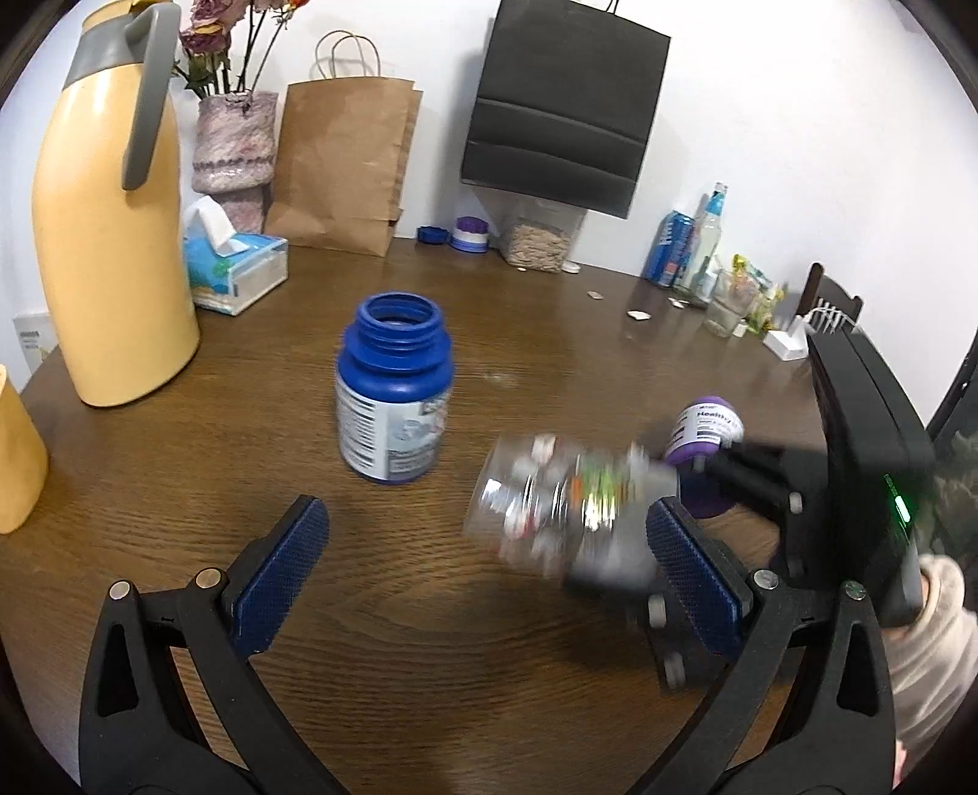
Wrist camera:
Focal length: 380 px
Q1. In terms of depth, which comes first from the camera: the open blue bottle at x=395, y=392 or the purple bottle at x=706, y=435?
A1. the open blue bottle

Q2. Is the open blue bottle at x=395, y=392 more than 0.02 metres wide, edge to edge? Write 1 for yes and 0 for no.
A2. 1

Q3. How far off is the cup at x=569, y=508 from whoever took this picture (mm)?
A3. 155 millimetres

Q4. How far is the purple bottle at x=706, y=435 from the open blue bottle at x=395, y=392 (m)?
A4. 0.19 metres

